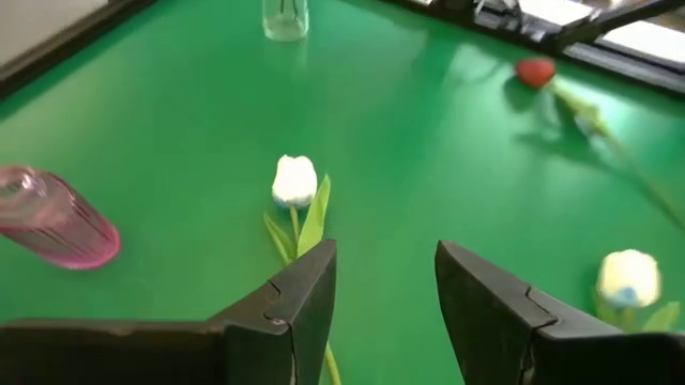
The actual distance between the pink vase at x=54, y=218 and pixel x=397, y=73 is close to thirty-six centimetres.
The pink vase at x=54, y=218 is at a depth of twenty-one centimetres.
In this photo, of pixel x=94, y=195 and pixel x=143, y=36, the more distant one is pixel x=143, y=36.
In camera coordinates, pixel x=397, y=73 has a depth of forty-three centimetres.
